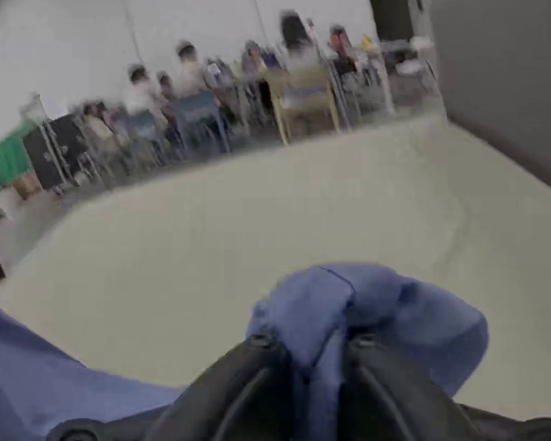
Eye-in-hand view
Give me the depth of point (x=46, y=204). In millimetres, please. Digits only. 4945
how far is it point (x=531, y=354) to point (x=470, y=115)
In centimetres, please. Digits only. 87
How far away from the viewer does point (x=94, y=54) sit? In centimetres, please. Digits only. 529
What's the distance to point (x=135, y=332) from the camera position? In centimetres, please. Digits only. 59
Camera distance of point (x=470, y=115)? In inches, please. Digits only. 34
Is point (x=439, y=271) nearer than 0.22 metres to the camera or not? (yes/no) no
